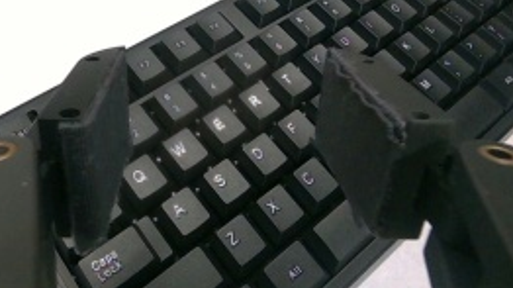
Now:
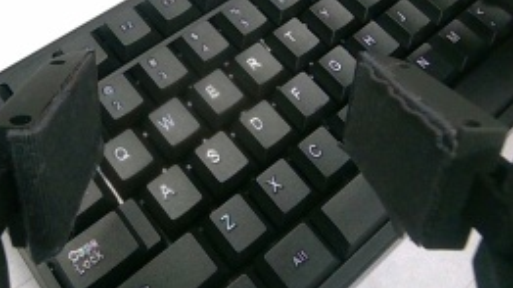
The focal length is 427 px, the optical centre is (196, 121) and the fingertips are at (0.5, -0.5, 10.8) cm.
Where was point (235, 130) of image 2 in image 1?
[239, 158]
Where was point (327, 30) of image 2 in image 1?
[318, 74]
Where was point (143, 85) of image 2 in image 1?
[158, 116]
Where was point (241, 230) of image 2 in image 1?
[244, 245]
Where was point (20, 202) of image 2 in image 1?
[67, 193]
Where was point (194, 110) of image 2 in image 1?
[203, 140]
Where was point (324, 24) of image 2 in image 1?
[315, 69]
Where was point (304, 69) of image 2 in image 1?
[298, 107]
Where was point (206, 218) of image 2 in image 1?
[212, 235]
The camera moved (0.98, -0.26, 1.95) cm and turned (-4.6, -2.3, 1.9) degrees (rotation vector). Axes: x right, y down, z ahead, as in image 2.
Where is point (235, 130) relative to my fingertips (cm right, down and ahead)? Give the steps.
In image 1: (239, 158)
Lens distortion: small
With the camera's turn undone = (239, 158) rotated by (4.6, 2.3, -1.9) degrees = (257, 122)
Disparity in x = 257 - 235 = 22 px
Pixels from centre = 257 - 196 = 61 px
Depth = (focal length * move right - pixels from centre * move ahead) / disparity = (427 * 0.98 - 61 * 1.95) / 22 = (418.46 - 118.95) / 22 = 299.51 / 22 = 13.6 cm
Right of the camera = (x - centre x) * depth / focal length = (235 - 196) * 13.6 / 427 = 1.2 cm
Down from the camera = (y - centre y) * depth / focal length = (130 - 121) * 13.6 / 427 = 0.3 cm
Offset = (right, down, depth) - fingertips = (1.2, 0.3, 13.6) - (0.5, -0.5, 10.8) = (0.7, 0.8, 2.8) cm
Between the fingers? no
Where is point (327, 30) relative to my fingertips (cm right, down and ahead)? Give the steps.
In image 1: (318, 74)
Lens distortion: small
With the camera's turn undone = (318, 74) rotated by (4.6, 2.3, -1.9) degrees = (336, 34)
Disparity in x = 336 - 327 = 9 px, too small to triangulate
Depth ~ 15.9 cm
Right of the camera = (x - centre x) * depth / focal length = (327 - 196) * 15.9 / 427 = 4.9 cm
Down from the camera = (y - centre y) * depth / focal length = (30 - 121) * 15.9 / 427 = -3.4 cm
Offset = (right, down, depth) - fingertips = (4.9, -3.4, 15.9) - (0.5, -0.5, 10.8) = (4.4, -2.9, 5.1) cm
Between the fingers? no
